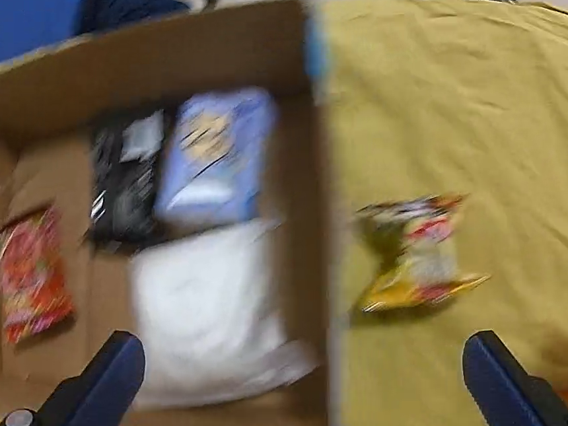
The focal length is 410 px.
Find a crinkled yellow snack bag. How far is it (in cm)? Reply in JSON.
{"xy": [421, 254], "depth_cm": 25.6}
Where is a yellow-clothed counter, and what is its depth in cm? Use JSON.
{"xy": [530, 139], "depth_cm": 30.3}
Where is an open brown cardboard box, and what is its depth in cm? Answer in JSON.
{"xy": [106, 283], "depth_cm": 30.9}
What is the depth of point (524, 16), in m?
0.337
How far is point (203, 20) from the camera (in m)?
0.241
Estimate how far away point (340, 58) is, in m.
0.339
